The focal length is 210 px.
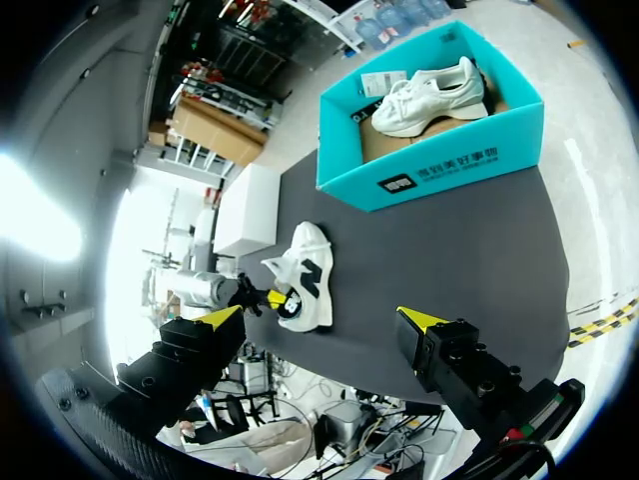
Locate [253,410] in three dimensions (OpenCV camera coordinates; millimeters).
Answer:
(-810, 2119, 1811)

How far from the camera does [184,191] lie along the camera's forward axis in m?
4.125

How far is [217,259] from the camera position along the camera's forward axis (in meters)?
1.714

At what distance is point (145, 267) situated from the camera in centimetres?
133.8

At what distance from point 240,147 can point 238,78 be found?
1.354 m

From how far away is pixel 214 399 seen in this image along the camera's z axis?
4.408ft

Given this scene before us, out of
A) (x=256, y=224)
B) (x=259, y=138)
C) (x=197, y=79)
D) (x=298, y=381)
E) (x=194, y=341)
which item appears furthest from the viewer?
(x=259, y=138)

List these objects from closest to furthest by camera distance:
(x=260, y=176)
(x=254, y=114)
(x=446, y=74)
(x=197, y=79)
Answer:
(x=446, y=74) → (x=260, y=176) → (x=197, y=79) → (x=254, y=114)

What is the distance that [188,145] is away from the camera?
12.799 feet

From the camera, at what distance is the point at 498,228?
0.258 m

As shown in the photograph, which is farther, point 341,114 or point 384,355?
point 341,114

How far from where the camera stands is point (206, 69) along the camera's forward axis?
231.2cm

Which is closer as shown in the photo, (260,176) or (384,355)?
(384,355)

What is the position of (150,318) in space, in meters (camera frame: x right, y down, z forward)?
(-1.331, 0.652, 1.163)

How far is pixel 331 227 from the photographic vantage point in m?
0.561

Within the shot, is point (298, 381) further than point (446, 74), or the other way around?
point (298, 381)

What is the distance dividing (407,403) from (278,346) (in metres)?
0.799

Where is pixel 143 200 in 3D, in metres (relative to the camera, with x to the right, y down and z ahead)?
(-3.901, -0.766, 3.415)

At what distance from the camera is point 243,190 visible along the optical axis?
0.750 meters

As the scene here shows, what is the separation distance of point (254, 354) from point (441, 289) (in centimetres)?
225.9

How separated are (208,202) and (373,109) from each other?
492.9 centimetres

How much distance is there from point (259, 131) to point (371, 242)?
137.02 inches

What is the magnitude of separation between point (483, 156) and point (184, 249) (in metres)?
4.706
